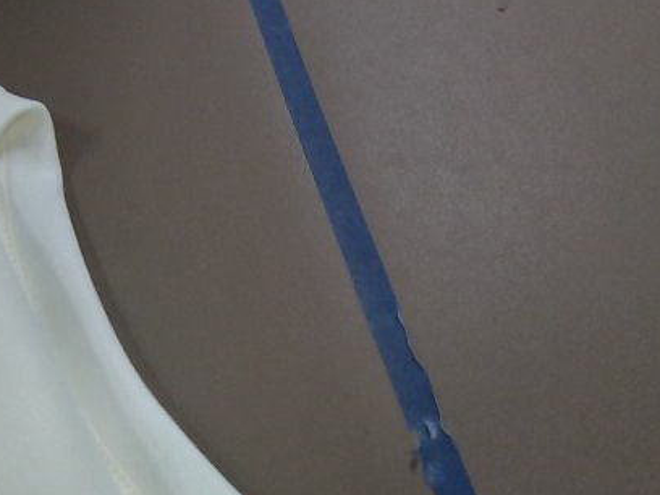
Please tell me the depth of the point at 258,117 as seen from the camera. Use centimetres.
24.0 cm
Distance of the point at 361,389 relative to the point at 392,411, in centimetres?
1.0 cm
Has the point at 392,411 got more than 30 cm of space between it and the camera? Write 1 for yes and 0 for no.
0
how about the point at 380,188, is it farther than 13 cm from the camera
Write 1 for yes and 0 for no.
1
